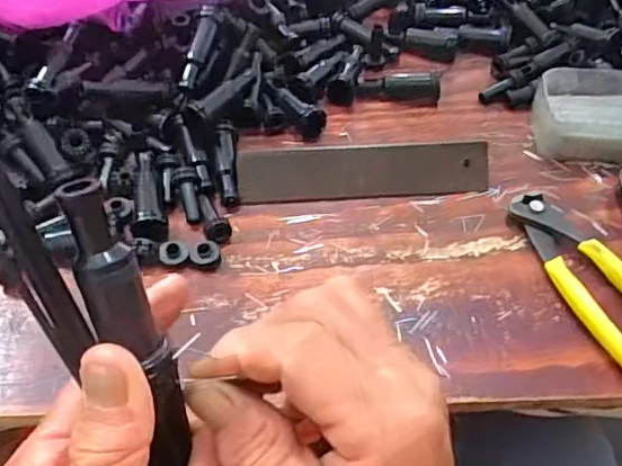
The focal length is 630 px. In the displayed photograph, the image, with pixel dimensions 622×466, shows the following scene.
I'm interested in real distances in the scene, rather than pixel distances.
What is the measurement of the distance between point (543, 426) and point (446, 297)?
0.473ft

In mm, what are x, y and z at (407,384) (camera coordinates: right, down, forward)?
(30, 48, 198)

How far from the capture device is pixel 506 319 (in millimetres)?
382

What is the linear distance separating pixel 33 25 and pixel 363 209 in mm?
262

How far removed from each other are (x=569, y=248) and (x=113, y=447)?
1.044 ft

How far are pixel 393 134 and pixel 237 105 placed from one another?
0.396 ft

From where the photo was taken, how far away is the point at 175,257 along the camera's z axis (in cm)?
39.7

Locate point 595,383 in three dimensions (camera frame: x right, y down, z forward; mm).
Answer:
(162, 86, 355)

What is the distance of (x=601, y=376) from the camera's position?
0.36 m

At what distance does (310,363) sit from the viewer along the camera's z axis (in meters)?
0.19

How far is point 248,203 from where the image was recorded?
0.43 m

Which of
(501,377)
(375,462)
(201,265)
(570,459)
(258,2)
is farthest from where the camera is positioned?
(258,2)

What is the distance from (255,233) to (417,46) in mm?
239

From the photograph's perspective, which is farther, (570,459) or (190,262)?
(570,459)

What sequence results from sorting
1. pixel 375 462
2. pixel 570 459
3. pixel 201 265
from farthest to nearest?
pixel 570 459
pixel 201 265
pixel 375 462

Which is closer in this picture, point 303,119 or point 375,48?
point 303,119

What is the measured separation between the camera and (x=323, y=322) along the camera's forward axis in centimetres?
21.3

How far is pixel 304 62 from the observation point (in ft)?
1.65

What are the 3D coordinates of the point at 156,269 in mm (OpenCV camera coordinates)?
(-97, 23, 394)

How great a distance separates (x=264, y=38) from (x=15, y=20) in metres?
0.18

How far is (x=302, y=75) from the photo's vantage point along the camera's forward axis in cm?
48.8

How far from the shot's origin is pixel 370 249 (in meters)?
0.41

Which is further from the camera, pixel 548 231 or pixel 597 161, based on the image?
pixel 597 161
